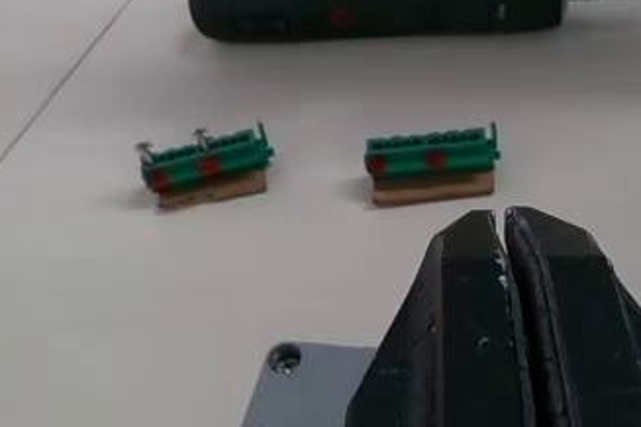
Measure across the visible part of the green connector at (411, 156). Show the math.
Actual size ≈ 4.8 cm
Edges: (364, 162), (497, 146)
Size in pixels = √((497 - 364)² + (162 - 146)²) = 134 px
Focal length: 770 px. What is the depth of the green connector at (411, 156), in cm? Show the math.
Distance = focal length · actual size / size in pixels = 770 · 4.8 / 134 = 27.6 cm
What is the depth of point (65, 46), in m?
0.39
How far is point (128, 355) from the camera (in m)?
0.25
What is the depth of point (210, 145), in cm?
29.0
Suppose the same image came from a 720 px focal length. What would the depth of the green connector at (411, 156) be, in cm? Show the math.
Distance = focal length · actual size / size in pixels = 720 · 4.8 / 134 = 25.8 cm
